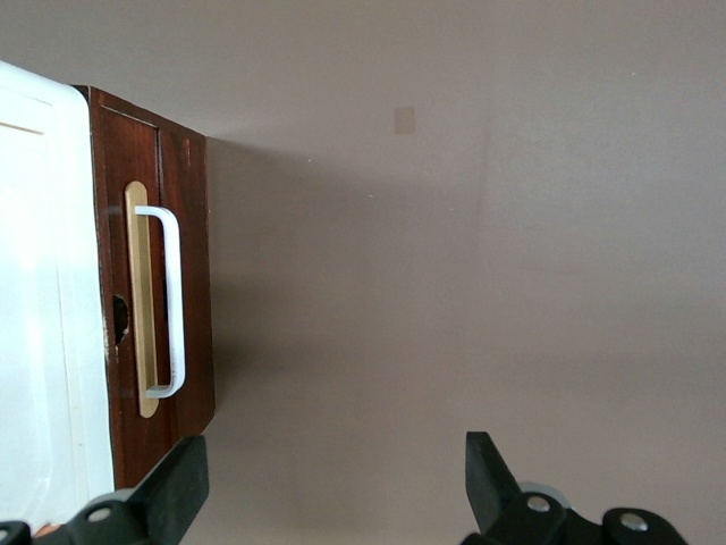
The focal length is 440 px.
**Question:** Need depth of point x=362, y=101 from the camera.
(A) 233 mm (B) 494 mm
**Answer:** (B) 494 mm

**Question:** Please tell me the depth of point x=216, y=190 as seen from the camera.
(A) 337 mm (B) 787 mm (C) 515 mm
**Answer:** (C) 515 mm

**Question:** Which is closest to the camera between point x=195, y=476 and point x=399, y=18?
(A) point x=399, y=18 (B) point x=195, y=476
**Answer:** (B) point x=195, y=476

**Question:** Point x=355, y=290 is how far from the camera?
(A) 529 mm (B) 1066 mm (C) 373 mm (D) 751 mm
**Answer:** (A) 529 mm

